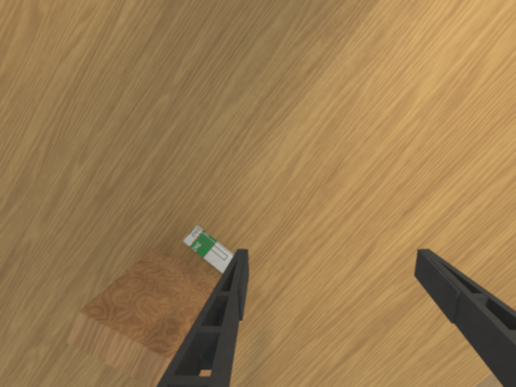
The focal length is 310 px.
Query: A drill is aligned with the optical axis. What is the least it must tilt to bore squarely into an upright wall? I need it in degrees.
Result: About 76°
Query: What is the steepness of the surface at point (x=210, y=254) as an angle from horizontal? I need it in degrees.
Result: About 0°
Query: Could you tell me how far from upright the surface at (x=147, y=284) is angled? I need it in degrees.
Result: About 0°
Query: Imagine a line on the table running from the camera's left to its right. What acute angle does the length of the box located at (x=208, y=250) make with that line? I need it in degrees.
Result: About 39°
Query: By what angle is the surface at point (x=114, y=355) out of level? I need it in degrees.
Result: About 0°
